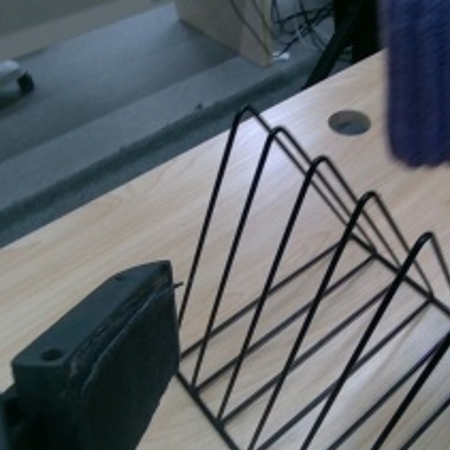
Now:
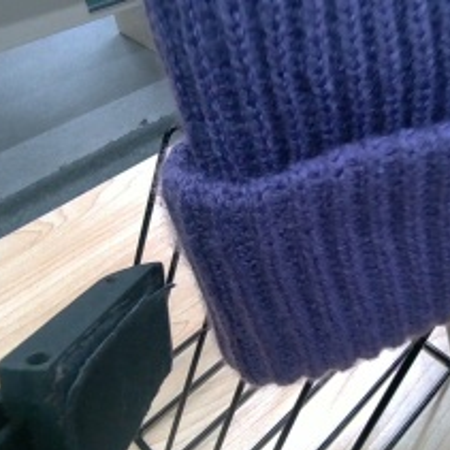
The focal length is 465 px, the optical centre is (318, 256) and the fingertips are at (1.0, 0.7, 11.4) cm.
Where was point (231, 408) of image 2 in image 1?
[282, 374]
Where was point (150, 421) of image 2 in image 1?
[205, 381]
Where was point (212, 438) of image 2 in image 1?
[263, 399]
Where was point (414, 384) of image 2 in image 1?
out of view
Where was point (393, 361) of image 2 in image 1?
[436, 342]
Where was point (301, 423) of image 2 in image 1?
[345, 393]
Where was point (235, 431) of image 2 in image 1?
[285, 395]
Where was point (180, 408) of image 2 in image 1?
[235, 370]
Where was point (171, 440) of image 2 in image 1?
[226, 399]
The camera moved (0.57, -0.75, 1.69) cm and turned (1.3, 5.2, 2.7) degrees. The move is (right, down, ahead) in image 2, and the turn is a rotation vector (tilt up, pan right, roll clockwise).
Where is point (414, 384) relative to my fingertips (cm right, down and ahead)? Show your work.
Same point in image 1: out of view, so can't triangulate
Depth ≈ 33.3 cm
Right of the camera = (x - centre x) * depth / focal length = (414 - 318) * 33.3 / 465 = 6.9 cm
Down from the camera = (y - centre y) * depth / focal length = (384 - 256) * 33.3 / 465 = 9.2 cm
Offset = (right, down, depth) - fingertips = (6.9, 9.2, 33.3) - (1.0, 0.7, 11.4) = (5.9, 8.5, 21.9) cm
Between the fingers? no
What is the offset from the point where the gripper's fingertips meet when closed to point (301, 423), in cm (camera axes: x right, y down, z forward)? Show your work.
Same point in image 1: (345, 393)
Lens distortion: small
Corrected for the turn = (345, 393) rotated by (-1.3, -5.2, -2.7) degrees = (310, 404)
Disparity in y = 404 - 423 = -19 px
Pixels from centre = 404 - 256 = 148 px
Depth = (focal length * move down - pixels from centre * move ahead) / disparity = (465 * (-0.75) - 148 * 1.69) / (-19) = (-348.75 - 250.12) / (-19) = -598.87 / (-19) = 31.5 cm
Right of the camera = (x - centre x) * depth / focal length = (301 - 318) * 31.5 / 465 = -1.2 cm
Down from the camera = (y - centre y) * depth / focal length = (423 - 256) * 31.5 / 465 = 11.3 cm
Offset = (right, down, depth) - fingertips = (-1.2, 11.3, 31.5) - (1.0, 0.7, 11.4) = (-2.2, 10.6, 20.1) cm
Between the fingers? no
